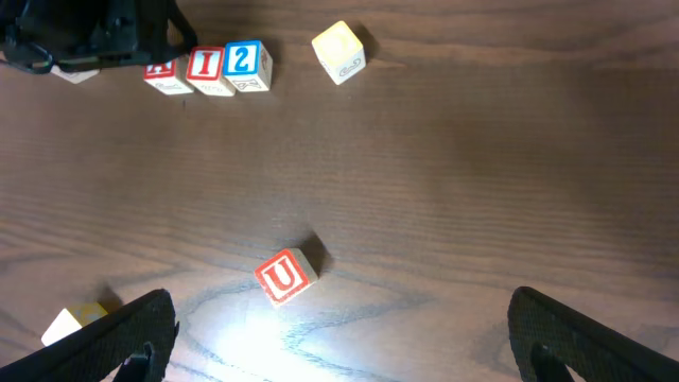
- Is the pale block at 76,316 right of the gripper or left of it? Tell me briefly.
- From what I can see, left.
- Estimate the left/right move needed to align the gripper with the white block at 248,63. Use inches. Tell me briefly.
- Looks like 2.8 in to the left.
- How much further along its pointing direction must the tool tip go to reach the level of the pale block at 76,316 in inches? Tell me briefly.
- Roughly 5.1 in.
- Give me the range from the camera to the white block at 248,63. Use inches. Tell me briefly.
- Close to 10.6 in.
